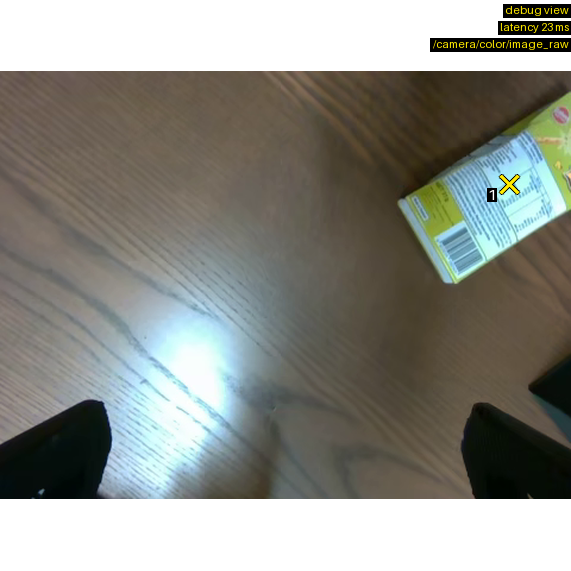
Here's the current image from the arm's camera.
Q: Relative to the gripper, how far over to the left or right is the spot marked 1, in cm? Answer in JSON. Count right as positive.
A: {"right_cm": 17.0}
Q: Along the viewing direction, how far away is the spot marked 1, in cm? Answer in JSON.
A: {"estimate_cm": 28.8}
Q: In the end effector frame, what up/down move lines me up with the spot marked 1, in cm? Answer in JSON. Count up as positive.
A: {"up_cm": 1.4}
